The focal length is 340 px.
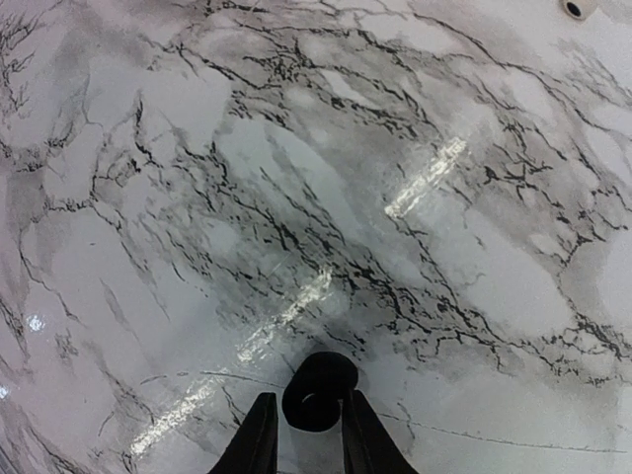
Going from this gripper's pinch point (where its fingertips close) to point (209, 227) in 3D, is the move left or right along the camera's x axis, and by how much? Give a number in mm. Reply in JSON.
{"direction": "left", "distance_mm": 34}

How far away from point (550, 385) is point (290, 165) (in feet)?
0.39

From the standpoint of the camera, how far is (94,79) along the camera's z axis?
0.398 feet

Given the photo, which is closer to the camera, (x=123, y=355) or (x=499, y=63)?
(x=499, y=63)

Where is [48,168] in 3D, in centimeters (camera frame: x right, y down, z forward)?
(-12.0, -3.1, 12.5)

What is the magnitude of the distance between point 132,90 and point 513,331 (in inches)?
6.56

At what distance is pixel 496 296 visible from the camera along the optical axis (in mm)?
95

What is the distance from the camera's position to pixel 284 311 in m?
0.11

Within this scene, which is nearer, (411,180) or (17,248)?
(411,180)

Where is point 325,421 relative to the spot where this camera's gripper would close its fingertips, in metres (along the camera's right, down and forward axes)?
(0.005, 0.007, 0.003)

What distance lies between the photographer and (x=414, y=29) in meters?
0.10

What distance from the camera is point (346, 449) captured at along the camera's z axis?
0.10 m

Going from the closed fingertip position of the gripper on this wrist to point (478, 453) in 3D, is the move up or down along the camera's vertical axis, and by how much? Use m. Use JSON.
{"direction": "down", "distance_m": 0.027}

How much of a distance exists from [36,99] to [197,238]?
128mm

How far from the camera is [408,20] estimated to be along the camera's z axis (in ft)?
0.33

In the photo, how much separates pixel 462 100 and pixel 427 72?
0.59 inches

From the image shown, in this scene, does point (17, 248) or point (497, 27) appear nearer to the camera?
point (497, 27)

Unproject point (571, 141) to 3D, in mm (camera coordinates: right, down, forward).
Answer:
(92, -32, 91)

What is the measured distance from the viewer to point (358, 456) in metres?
0.07

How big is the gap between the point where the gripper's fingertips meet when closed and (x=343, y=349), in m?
0.02

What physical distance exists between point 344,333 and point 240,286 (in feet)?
0.12

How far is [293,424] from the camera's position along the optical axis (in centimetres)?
9.8

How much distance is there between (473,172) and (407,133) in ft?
0.08

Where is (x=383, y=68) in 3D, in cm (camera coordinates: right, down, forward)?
(2.5, -5.5, 10.2)

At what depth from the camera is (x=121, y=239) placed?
116 millimetres
